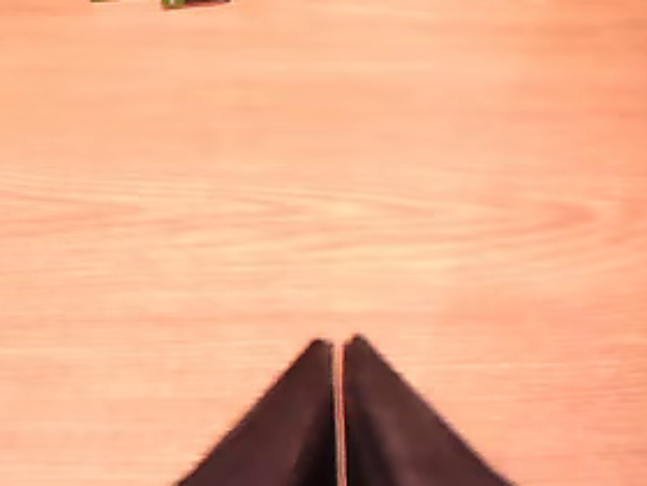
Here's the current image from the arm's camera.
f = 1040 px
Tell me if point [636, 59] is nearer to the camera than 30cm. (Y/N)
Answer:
N
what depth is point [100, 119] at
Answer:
40.0cm
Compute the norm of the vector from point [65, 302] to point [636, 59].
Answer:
24.9cm
